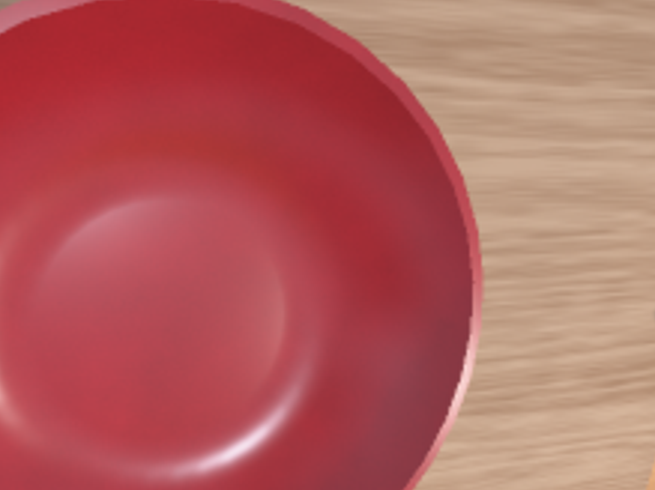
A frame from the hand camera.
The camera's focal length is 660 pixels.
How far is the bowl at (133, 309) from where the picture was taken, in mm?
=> about 167mm
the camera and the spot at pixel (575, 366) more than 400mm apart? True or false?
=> false
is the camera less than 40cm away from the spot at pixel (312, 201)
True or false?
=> true
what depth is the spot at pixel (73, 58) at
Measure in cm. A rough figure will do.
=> about 13cm
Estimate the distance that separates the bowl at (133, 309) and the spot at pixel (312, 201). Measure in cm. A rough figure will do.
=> about 6cm
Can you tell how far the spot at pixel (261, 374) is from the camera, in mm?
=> about 187mm
